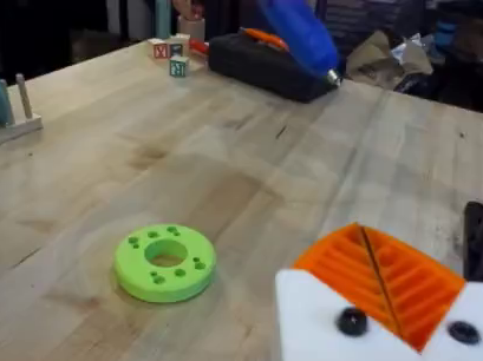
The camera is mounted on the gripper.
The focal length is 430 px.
Operator: how far away is the lime-green disc located at (164, 255) from the camera in this shot
Give it in inches. Number only.
Robot: 16.0
Operator: Determine whether the lime-green disc located at (164, 255) is wider than 2 in.
Robot: yes
